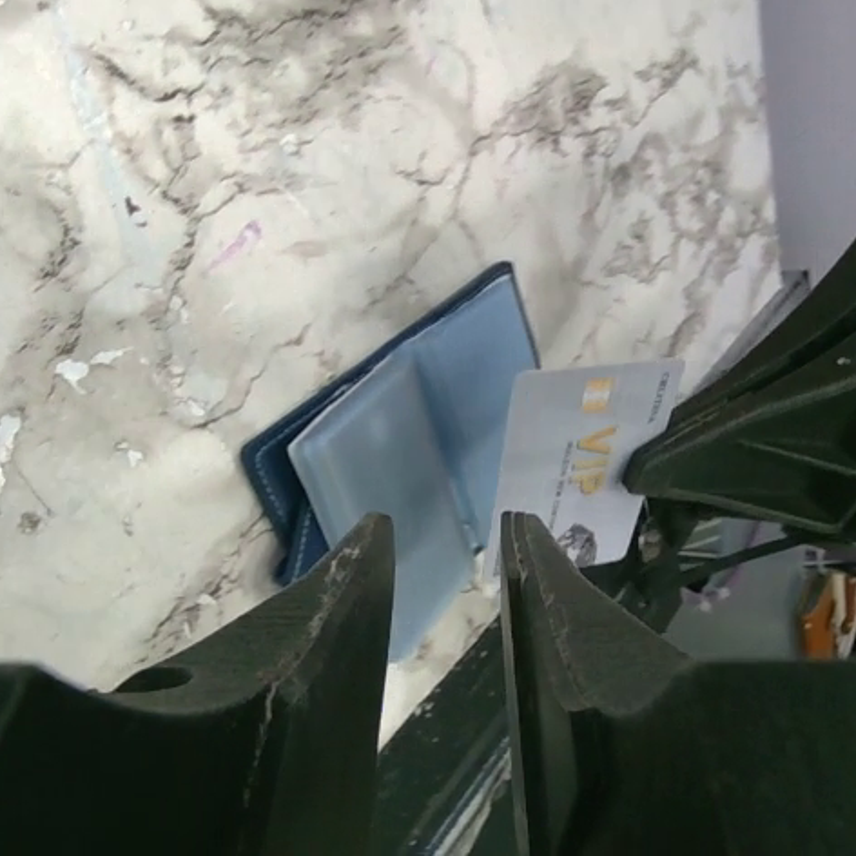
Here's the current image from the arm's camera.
**Measure the sideways offset of the pale VIP credit card seen at x=592, y=410 from the jaws. (in mm)**
right 38 mm

**How far past the fingertips, in the pointing direction, is the pale VIP credit card seen at x=592, y=410, in mm?**
71 mm

